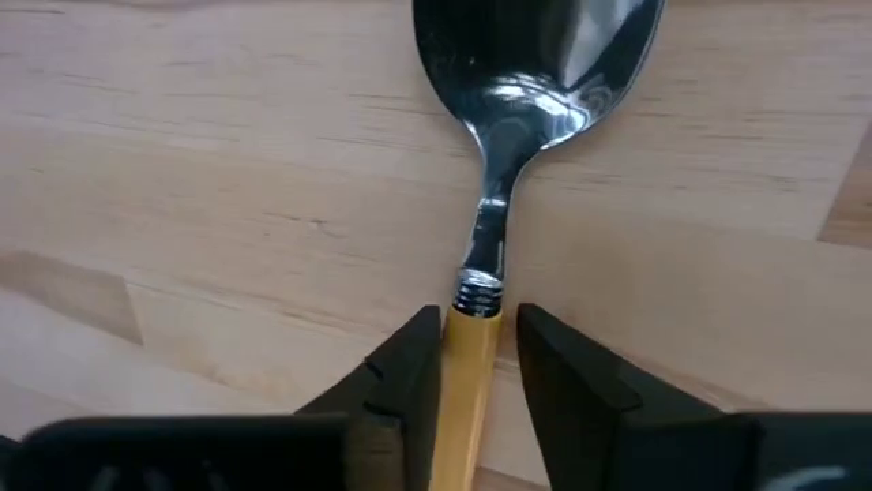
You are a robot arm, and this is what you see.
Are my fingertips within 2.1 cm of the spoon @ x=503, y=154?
No.
